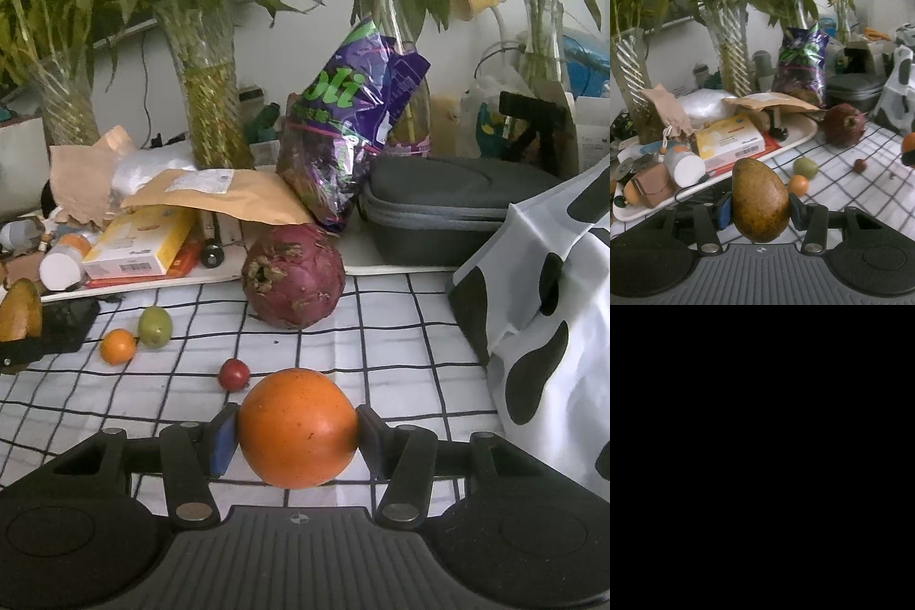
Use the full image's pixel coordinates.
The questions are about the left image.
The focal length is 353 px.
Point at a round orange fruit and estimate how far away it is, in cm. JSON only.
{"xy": [299, 427], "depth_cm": 11.1}
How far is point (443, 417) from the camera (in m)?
0.19
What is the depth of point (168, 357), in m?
0.26
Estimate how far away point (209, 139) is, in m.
0.37
